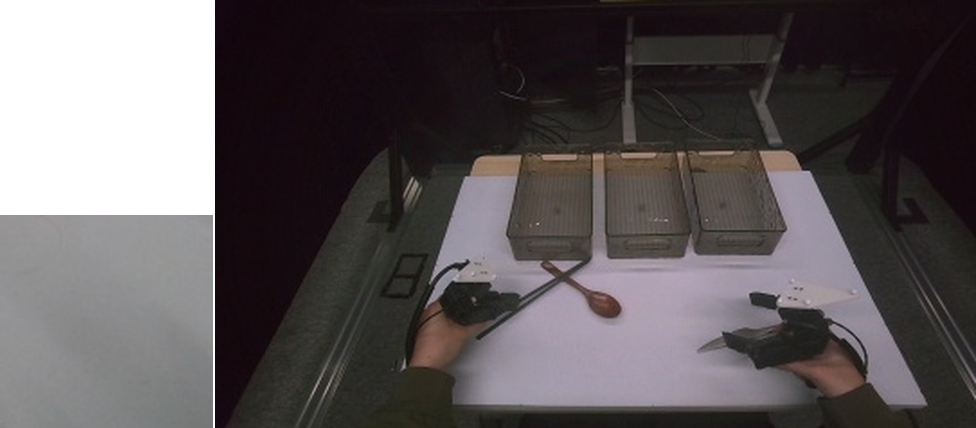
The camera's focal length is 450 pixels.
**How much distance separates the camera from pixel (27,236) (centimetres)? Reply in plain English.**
It's 20 cm away.

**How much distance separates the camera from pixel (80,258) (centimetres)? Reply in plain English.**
It's 19 cm away.

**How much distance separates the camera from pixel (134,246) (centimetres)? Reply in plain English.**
It's 20 cm away.

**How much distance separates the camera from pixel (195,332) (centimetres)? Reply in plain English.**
It's 18 cm away.

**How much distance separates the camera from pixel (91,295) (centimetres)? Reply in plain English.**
It's 18 cm away.

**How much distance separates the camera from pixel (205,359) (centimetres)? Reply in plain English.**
It's 17 cm away.

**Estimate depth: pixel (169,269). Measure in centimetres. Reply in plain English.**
It's 19 cm away.

